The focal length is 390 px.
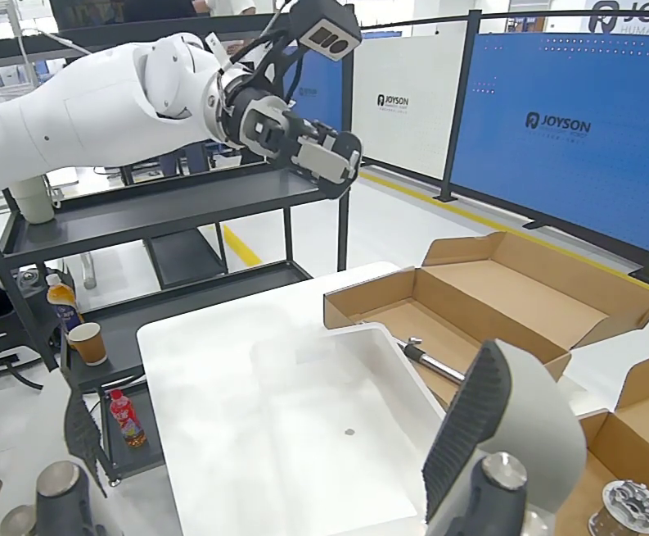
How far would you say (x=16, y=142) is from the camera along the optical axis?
1.348 ft

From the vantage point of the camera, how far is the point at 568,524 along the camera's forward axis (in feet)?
1.30

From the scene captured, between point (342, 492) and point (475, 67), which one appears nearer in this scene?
point (342, 492)

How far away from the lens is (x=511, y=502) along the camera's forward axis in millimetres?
68

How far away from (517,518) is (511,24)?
125.81 inches

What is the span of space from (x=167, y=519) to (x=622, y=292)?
1.21 metres

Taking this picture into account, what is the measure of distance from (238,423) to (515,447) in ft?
1.58

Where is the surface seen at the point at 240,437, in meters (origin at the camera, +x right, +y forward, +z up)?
(-0.111, 0.479, -0.219)

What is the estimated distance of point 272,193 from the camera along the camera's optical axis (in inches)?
41.28

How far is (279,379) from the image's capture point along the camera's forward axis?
22.34 inches

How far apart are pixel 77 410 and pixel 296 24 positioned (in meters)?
0.38

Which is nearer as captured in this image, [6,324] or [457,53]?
[6,324]

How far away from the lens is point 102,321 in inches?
46.44

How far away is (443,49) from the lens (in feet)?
9.56

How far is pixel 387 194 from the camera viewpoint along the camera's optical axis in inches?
133.65

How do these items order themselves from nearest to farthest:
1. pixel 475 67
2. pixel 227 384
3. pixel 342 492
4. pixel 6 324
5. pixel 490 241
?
pixel 342 492, pixel 227 384, pixel 490 241, pixel 6 324, pixel 475 67

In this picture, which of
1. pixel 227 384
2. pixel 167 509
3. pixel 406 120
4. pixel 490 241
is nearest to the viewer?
pixel 227 384

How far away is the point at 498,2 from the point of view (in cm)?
407.2

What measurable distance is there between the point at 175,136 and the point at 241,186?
2.164 ft

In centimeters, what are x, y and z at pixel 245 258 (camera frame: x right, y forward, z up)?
(-50.9, 243.3, 4.4)

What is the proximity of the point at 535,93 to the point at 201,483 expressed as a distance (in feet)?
8.89

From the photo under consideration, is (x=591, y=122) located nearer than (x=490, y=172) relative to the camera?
Yes

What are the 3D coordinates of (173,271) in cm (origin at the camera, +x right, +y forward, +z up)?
(-80.5, 201.3, -2.7)
